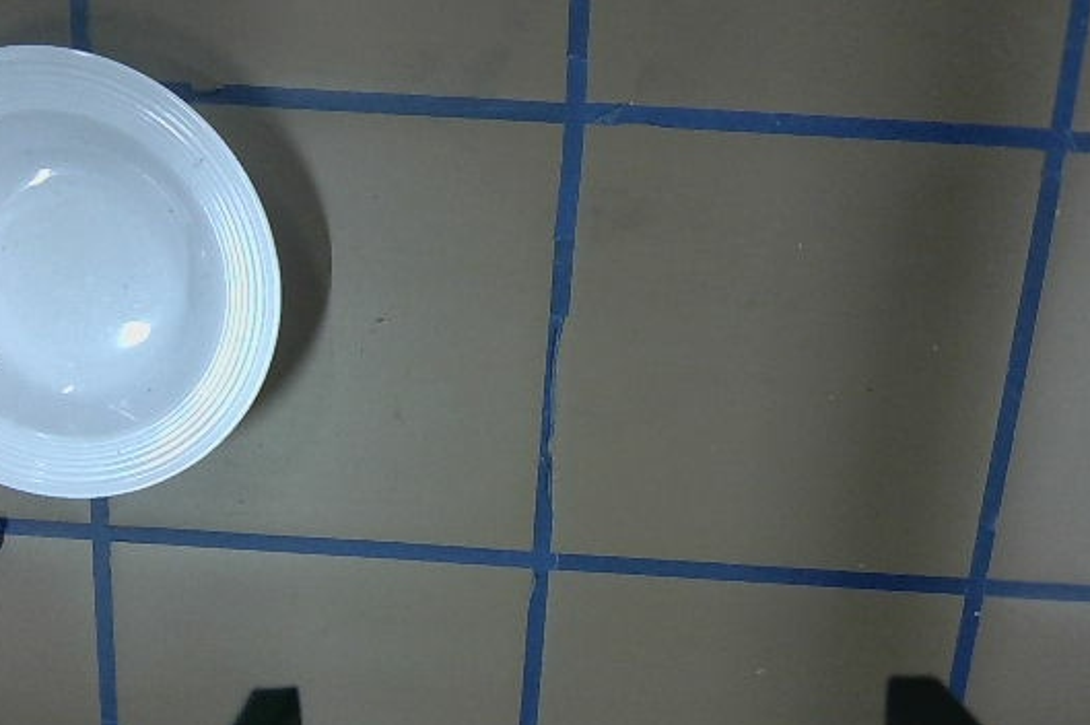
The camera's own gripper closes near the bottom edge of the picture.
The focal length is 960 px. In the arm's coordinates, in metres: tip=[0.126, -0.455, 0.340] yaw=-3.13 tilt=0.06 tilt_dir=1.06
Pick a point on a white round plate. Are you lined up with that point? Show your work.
White round plate: pixel (66, 266)
Going straight down, the gripper lands at: (562, 360)
Gap right in the picture ≈ -0.255 m
Gap up in the picture ≈ 0.055 m
Picture right, in the arm's axes = (cos(yaw), sin(yaw)) = (cos(-3.13), sin(-3.13)) = (-1.000, -0.012)
Picture up, in the arm's axes = (-sin(yaw), cos(yaw)) = (0.012, -1.000)
Move = gap right * picture right + gap up * picture up = -0.255 * (-1.000, -0.012) + 0.055 * (0.012, -1.000) = (0.256, -0.052) m
Goal = tip + move = (0.126, -0.455) + (0.256, -0.052) = (0.382, -0.507) m
Length of the move = sqrt(0.256^2 + (-0.052)^2) = 0.261 m
Lined up (within 0.02 m)? 0.261 >= 0.02, so no
